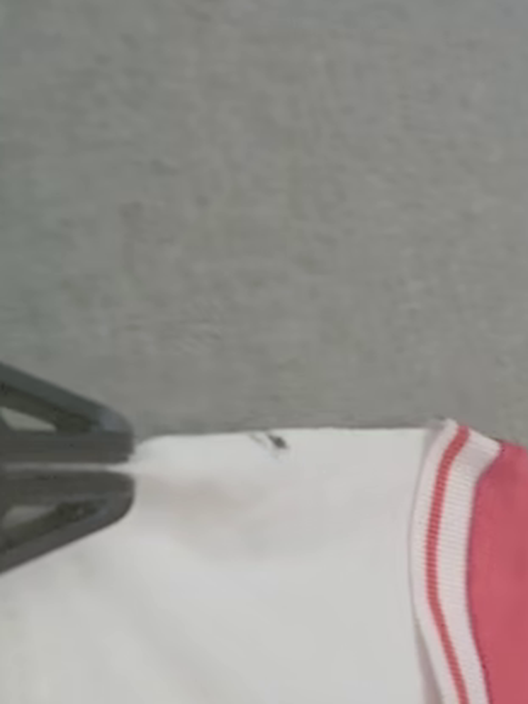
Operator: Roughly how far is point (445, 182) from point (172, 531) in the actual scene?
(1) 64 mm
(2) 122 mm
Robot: (2) 122 mm
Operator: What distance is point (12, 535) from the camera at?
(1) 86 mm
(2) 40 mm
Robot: (1) 86 mm
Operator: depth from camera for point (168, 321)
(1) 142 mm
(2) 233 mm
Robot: (1) 142 mm
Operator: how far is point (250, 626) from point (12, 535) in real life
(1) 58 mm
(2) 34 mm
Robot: (1) 58 mm
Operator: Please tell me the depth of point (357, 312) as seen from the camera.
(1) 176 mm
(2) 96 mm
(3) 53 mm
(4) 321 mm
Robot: (1) 176 mm
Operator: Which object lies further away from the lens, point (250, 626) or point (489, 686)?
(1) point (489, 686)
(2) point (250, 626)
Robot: (1) point (489, 686)
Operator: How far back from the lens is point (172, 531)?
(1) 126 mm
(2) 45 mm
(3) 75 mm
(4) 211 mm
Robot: (1) 126 mm
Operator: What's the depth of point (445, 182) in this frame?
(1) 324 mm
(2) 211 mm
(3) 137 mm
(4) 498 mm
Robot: (2) 211 mm
